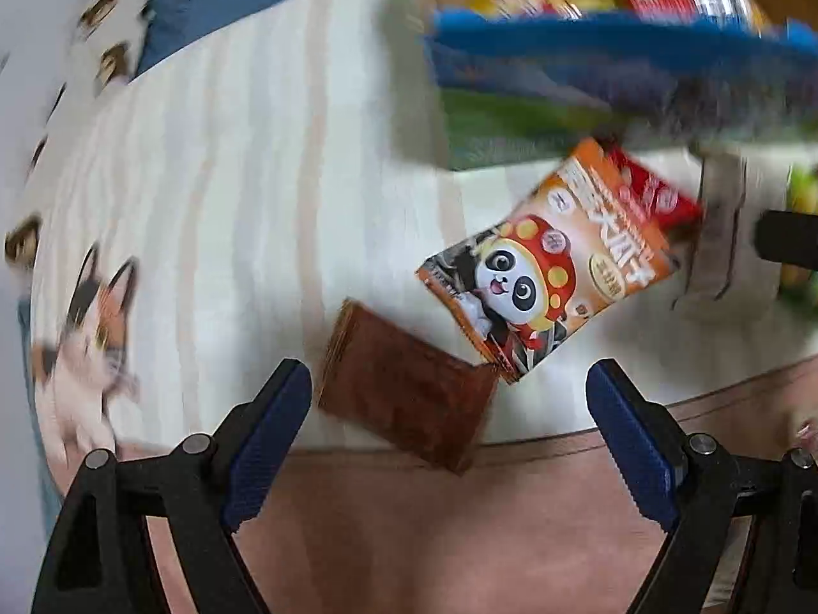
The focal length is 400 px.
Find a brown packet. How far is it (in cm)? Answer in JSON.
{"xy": [389, 383], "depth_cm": 18.7}
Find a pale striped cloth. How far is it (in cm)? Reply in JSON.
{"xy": [269, 178], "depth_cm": 21.8}
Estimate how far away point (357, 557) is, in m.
0.170
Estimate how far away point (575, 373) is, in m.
0.185
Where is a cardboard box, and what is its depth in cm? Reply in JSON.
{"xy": [524, 86], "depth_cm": 13.7}
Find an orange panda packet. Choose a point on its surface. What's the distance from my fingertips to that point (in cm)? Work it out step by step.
Where the fingertips would meet: pixel (454, 364), depth ≈ 13.1 cm
Orange panda packet: pixel (580, 245), depth ≈ 19.1 cm
Forward = object depth − fingertip depth = 19.1 − 13.1 = 6.0 cm
Right of the fingertips ≈ 6.3 cm
Down from the fingertips ≈ -4.3 cm
Total distance = √(forward² + right² + down²) = √(6.0² + 6.3² + (-4.3)²) = 9.7 cm
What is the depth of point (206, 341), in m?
0.193
